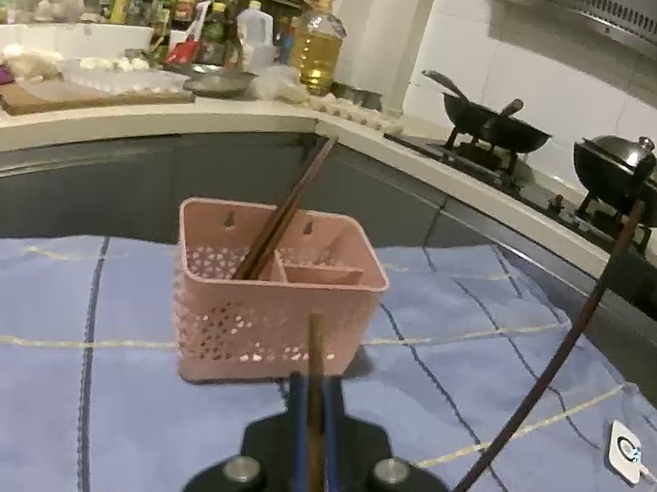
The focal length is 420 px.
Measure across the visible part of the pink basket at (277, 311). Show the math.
Physical size ≈ 13.2 cm
Edges: (276, 379), (285, 223)
Size in the image = √((285 − 276)² + (379 − 223)²) = 156 px
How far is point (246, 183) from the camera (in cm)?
90.6
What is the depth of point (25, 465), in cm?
21.1
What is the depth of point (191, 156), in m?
0.75
